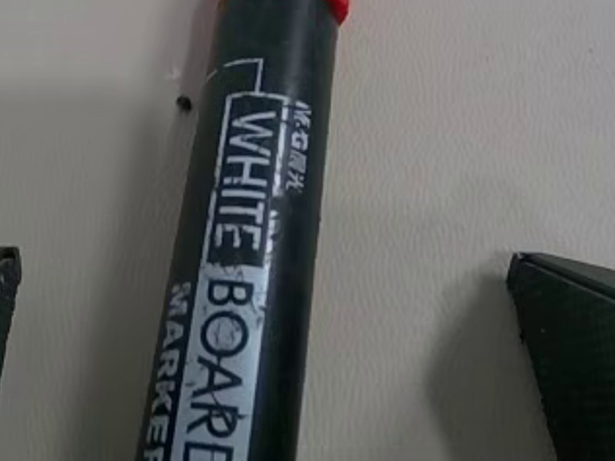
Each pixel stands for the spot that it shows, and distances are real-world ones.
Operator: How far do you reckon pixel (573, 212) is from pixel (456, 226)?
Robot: Roughly 16 mm
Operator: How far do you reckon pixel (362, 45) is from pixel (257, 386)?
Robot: Roughly 62 mm
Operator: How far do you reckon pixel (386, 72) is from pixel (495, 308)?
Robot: Roughly 39 mm
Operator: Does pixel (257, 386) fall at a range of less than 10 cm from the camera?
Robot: Yes
